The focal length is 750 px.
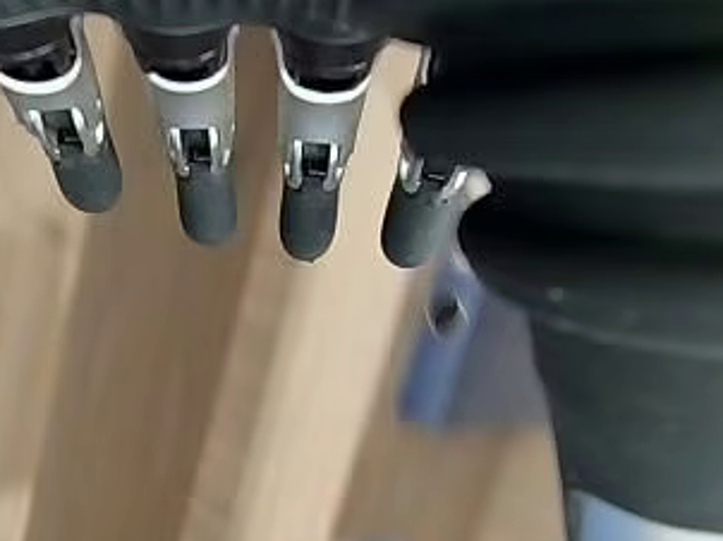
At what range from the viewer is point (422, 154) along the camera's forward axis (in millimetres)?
78

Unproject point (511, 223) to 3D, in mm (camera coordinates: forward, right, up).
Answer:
(79, 14, 4)

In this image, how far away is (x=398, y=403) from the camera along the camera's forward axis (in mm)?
534

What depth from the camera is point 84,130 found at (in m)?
0.161

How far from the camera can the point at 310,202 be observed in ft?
0.588

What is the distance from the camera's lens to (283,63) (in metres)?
0.148

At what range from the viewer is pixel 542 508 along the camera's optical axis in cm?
67.6

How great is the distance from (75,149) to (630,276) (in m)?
0.130

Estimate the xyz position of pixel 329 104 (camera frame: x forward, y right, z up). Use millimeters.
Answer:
(154, -7, 31)

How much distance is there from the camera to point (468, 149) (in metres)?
0.073

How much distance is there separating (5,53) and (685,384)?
11.2 cm

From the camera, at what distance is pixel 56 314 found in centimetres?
72.2

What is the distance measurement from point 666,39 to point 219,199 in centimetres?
14.2

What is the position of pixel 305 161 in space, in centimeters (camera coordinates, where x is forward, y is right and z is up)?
(17.0, -1.3, 2.3)

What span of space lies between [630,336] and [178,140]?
0.124 m

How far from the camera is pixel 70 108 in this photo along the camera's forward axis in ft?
0.499
